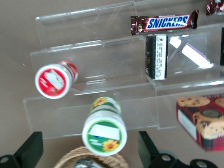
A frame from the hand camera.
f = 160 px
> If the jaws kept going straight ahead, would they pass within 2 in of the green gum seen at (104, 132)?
Yep.
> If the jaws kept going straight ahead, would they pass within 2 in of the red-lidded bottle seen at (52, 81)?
Nope.
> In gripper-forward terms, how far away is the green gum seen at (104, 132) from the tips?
4.1 cm from the fingertips.
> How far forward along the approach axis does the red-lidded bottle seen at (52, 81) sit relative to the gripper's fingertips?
The red-lidded bottle seen at (52, 81): 10.3 cm.
